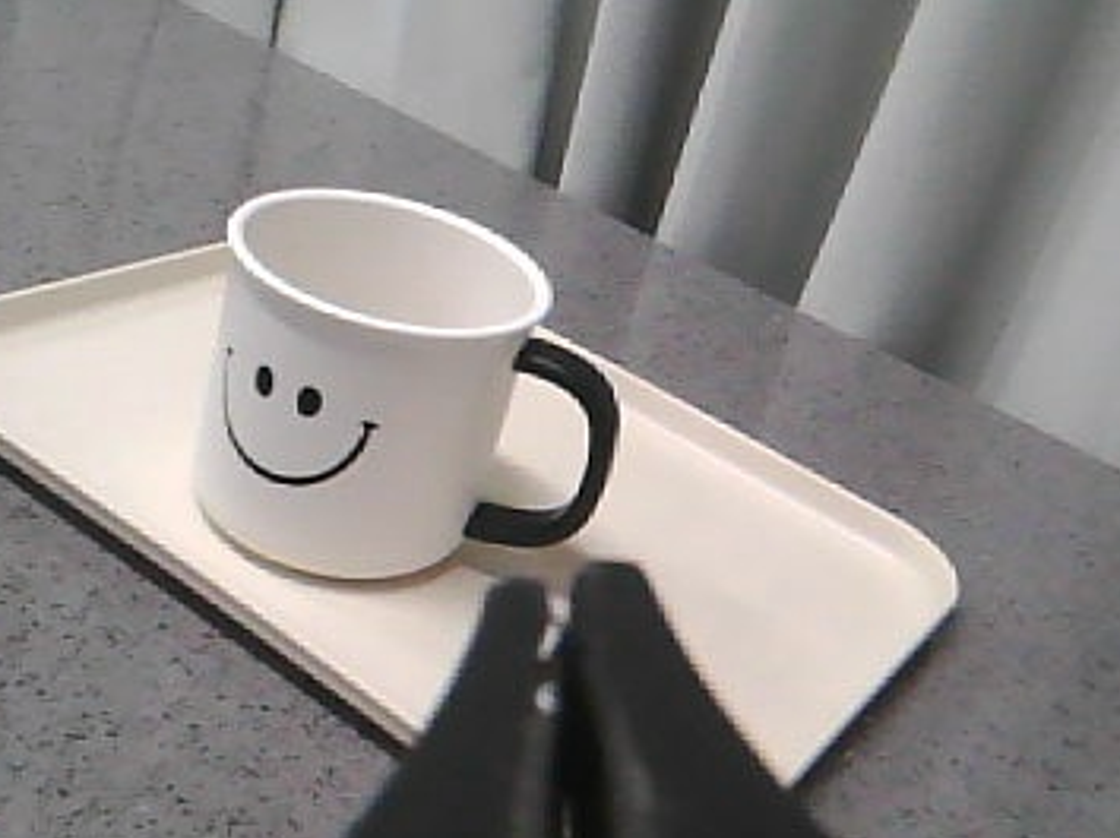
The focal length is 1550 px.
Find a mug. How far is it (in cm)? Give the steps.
Location: (384, 498)
Opposite edges: (209, 365), (619, 422)
Size in the image = √((619 - 209)² + (422 - 365)²) = 414 px
True size ≈ 11.7 cm
Distance = focal length × true size / size in the image = 1550 × 11.7 / 414 = 43.8 cm
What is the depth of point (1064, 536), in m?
0.595
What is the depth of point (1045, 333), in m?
0.691
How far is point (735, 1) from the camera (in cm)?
73.7
